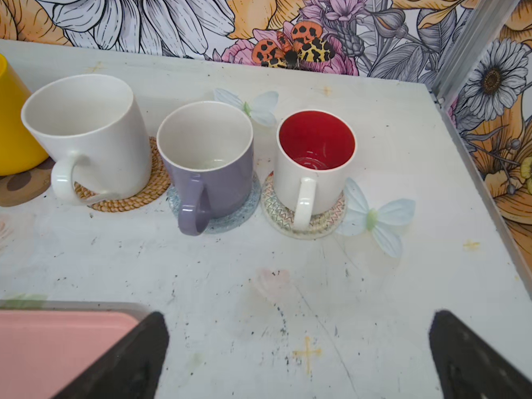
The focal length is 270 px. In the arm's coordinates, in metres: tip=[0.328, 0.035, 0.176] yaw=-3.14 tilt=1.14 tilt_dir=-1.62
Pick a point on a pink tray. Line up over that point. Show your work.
Pink tray: at (6, 354)
Going straight down, the gripper lands at: (272, 371)
Error right in the picture ≈ -0.211 m
Error up in the picture ≈ 0.009 m
Picture right, in the arm's axes = (cos(yaw), sin(yaw)) = (cos(-3.14), sin(-3.14)) = (-1.000, -0.002)
Picture up, in the arm's axes = (-sin(yaw), cos(yaw)) = (0.002, -1.000)
Move = error right × picture right + error up × picture up = -0.211 × (-1.000, -0.002) + 0.009 × (0.002, -1.000) = (0.211, -0.009) m
New position = tip + move = (0.328, 0.035) + (0.211, -0.009) = (0.539, 0.026) m
Distance to move = √(0.211² + (-0.009)²) = 0.211 m
Lined up before moving (within 0.02 m)? 0.211 ≥ 0.02, so no
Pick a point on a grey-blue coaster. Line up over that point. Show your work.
Grey-blue coaster: at (222, 224)
Going straight down, the gripper lands at: (272, 371)
Error right in the picture ≈ -0.062 m
Error up in the picture ≈ 0.123 m
Picture right, in the arm's axes = (cos(yaw), sin(yaw)) = (cos(-3.14), sin(-3.14)) = (-1.000, -0.002)
Picture up, in the arm's axes = (-sin(yaw), cos(yaw)) = (0.002, -1.000)
Move = error right × picture right + error up × picture up = -0.062 × (-1.000, -0.002) + 0.123 × (0.002, -1.000) = (0.062, -0.123) m
New position = tip + move = (0.328, 0.035) + (0.062, -0.123) = (0.390, -0.088) m
Distance to move = √(0.062² + (-0.123)²) = 0.138 m
Lined up before moving (within 0.02 m)? 0.138 ≥ 0.02, so no
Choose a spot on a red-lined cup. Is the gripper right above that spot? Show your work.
Red-lined cup: at (316, 139)
Going straight down, the gripper lands at: (272, 371)
Error right in the picture ≈ 0.037 m
Error up in the picture ≈ 0.209 m
Picture right, in the arm's axes = (cos(yaw), sin(yaw)) = (cos(-3.14), sin(-3.14)) = (-1.000, -0.002)
Picture up, in the arm's axes = (-sin(yaw), cos(yaw)) = (0.002, -1.000)
Move = error right × picture right + error up × picture up = 0.037 × (-1.000, -0.002) + 0.209 × (0.002, -1.000) = (-0.037, -0.209) m
New position = tip + move = (0.328, 0.035) + (-0.037, -0.209) = (0.291, -0.174) m
Distance to move = √((-0.037)² + (-0.209)²) = 0.212 m
Lined up (within 0.02 m)? 0.212 ≥ 0.02, so no
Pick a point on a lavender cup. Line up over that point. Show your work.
Lavender cup: at (206, 132)
Going straight down, the gripper lands at: (272, 371)
Error right in the picture ≈ -0.087 m
Error up in the picture ≈ 0.199 m
Picture right, in the arm's axes = (cos(yaw), sin(yaw)) = (cos(-3.14), sin(-3.14)) = (-1.000, -0.002)
Picture up, in the arm's axes = (-sin(yaw), cos(yaw)) = (0.002, -1.000)
Move = error right × picture right + error up × picture up = -0.087 × (-1.000, -0.002) + 0.199 × (0.002, -1.000) = (0.087, -0.199) m
New position = tip + move = (0.328, 0.035) + (0.087, -0.199) = (0.415, -0.164) m
Distance to move = √(0.087² + (-0.199)²) = 0.217 m
Lined up before moving (within 0.02 m)? 0.217 ≥ 0.02, so no
